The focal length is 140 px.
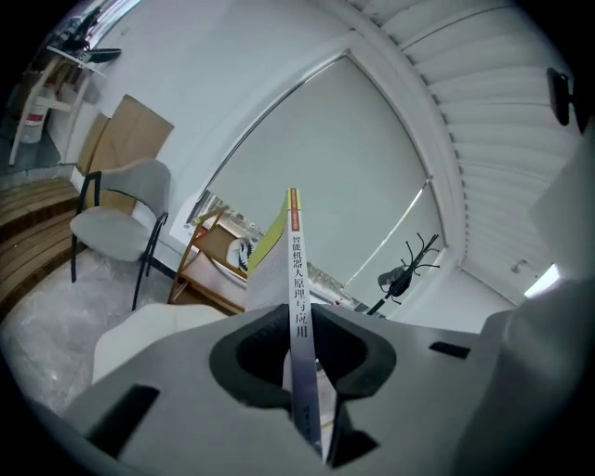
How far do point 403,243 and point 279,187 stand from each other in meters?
1.74

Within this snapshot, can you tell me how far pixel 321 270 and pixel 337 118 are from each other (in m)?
1.42

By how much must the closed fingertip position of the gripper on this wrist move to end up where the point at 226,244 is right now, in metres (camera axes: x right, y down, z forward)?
(-0.401, -0.019, 0.617)

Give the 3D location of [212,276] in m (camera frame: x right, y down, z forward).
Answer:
(-0.507, 0.233, 0.747)

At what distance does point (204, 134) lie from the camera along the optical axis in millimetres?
634

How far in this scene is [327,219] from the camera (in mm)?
1240

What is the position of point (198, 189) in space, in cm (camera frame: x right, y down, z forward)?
(-69.3, -34.2, 83.4)

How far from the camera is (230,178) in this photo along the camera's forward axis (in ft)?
3.10

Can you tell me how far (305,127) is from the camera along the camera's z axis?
36.22 inches

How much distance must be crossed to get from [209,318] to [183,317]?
12.1cm

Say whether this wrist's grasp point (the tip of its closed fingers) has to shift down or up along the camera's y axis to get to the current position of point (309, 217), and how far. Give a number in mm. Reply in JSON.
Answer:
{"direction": "up", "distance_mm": 232}

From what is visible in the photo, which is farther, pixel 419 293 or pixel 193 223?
pixel 419 293

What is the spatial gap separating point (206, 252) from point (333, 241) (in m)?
1.08

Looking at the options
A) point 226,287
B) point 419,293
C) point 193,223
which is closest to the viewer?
point 193,223

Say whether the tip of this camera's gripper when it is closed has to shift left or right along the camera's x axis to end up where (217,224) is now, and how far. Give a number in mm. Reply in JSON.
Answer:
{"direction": "left", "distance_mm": 504}

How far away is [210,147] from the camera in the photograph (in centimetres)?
67.5

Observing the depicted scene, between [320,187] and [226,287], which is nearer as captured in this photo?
[226,287]

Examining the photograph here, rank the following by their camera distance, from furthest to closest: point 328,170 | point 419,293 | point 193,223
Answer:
point 419,293 → point 328,170 → point 193,223

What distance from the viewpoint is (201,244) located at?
57.8cm

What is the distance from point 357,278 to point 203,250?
163.4 centimetres

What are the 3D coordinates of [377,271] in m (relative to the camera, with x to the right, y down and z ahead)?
(1.060, 0.438, 1.667)

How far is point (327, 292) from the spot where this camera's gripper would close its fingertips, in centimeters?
185.5

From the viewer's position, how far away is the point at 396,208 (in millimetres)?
1393

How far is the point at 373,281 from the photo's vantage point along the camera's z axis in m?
1.72

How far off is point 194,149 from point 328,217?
1.13 m

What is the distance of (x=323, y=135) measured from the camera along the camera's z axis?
966 mm
